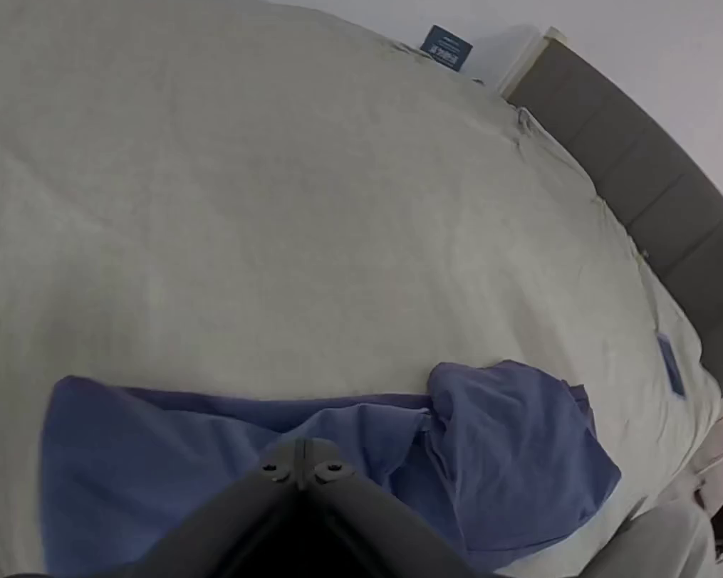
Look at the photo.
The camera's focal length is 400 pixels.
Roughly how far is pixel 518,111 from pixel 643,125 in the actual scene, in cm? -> 39.2 centimeters
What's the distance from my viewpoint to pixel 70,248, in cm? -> 21.3 centimeters
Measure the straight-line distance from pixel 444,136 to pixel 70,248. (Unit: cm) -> 61.7 centimeters
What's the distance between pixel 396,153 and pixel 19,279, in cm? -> 46.3 centimeters
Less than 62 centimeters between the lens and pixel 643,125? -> No
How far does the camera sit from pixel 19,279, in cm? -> 18.2 centimeters
